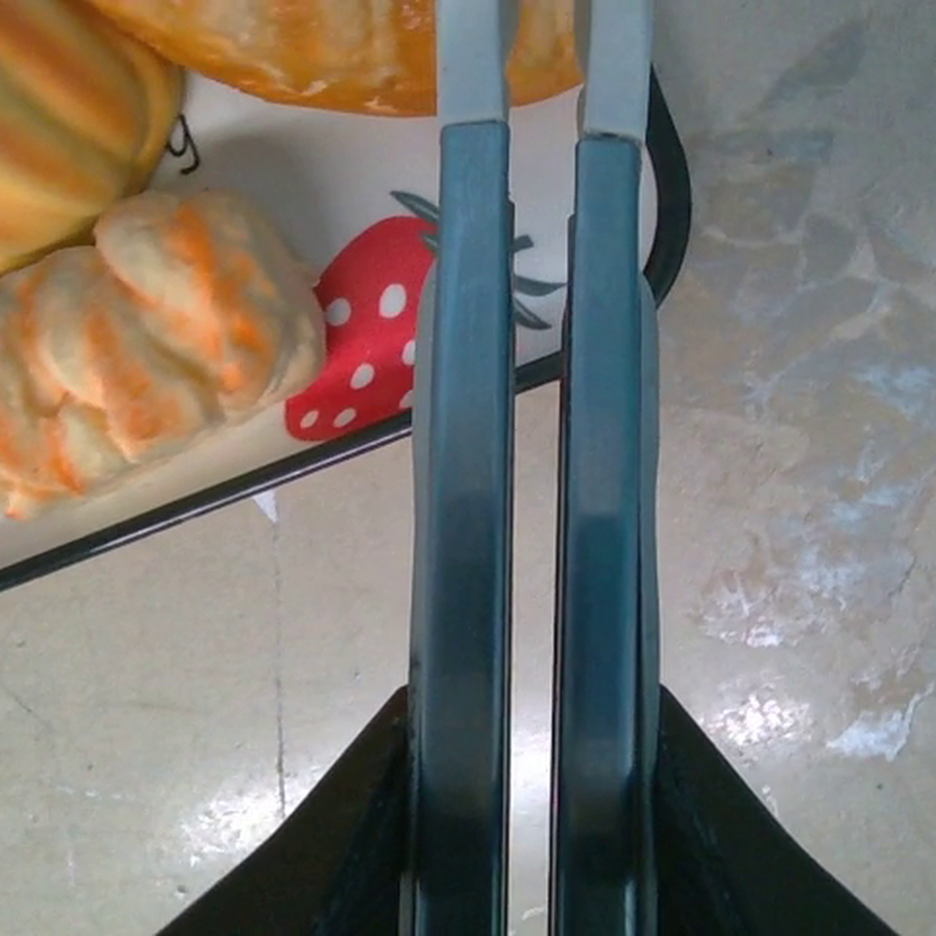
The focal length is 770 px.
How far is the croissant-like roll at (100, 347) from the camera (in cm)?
18.7
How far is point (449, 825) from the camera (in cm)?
7.3
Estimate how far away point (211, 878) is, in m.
0.248
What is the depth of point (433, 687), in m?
0.075
